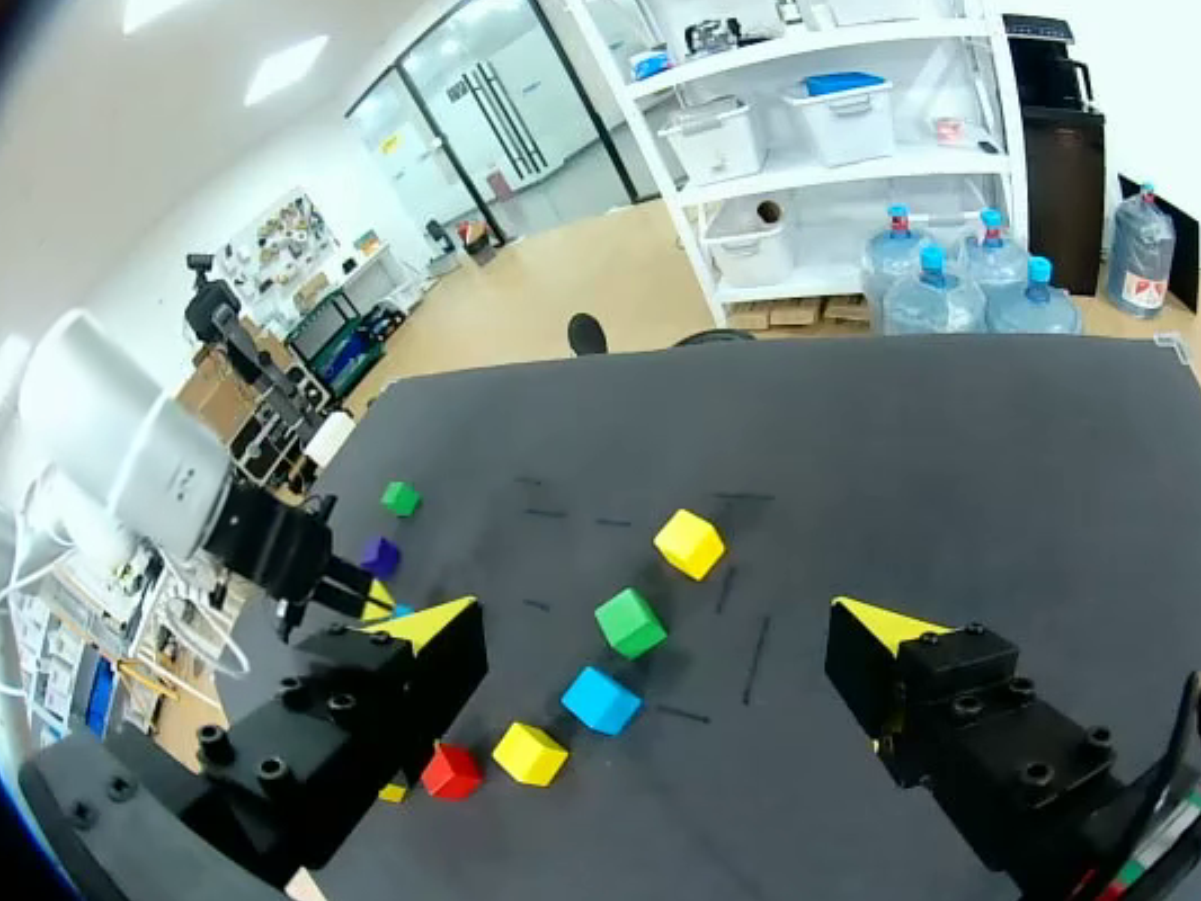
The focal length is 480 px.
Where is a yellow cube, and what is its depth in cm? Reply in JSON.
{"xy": [690, 543], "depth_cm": 29.8}
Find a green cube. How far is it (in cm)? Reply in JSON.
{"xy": [629, 625], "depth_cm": 27.5}
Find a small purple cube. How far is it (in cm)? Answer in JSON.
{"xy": [379, 557], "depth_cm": 42.0}
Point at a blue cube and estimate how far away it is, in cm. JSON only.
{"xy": [595, 697], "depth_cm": 24.7}
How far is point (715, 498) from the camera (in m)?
0.354
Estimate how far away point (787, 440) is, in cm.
36.6
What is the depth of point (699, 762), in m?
0.226
